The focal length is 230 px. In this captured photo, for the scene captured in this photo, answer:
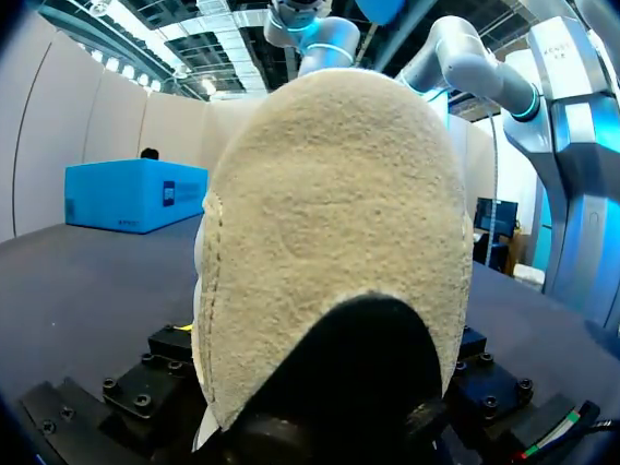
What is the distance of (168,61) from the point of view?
10.641ft

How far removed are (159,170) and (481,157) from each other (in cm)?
304.7

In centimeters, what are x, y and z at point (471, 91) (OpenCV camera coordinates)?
(35.1, -31.1, 34.3)

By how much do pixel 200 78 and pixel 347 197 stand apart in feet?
19.847

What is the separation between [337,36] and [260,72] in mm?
5017

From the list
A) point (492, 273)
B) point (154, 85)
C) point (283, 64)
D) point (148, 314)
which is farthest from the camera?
point (283, 64)

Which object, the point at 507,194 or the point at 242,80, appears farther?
the point at 242,80

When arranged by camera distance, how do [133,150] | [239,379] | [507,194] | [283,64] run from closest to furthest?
1. [239,379]
2. [133,150]
3. [507,194]
4. [283,64]

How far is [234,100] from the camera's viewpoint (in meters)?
2.298

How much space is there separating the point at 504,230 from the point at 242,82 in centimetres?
552.6

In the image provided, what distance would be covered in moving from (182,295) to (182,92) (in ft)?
19.819

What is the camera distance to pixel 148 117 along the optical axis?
1797 millimetres

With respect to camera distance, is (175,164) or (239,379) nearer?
(239,379)

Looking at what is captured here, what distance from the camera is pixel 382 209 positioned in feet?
0.158

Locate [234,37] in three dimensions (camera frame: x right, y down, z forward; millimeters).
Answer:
(-1432, -3523, 2910)

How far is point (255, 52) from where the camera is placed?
382.8 cm

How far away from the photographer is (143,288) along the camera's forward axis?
175 millimetres

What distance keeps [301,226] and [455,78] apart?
51.2 cm

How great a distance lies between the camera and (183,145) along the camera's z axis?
2186 mm

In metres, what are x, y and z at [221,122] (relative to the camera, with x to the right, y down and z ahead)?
(-1.050, -1.270, 2.339)

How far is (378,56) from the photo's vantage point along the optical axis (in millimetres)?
3825

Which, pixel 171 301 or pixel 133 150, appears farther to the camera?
pixel 133 150

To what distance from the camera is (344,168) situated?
49 mm
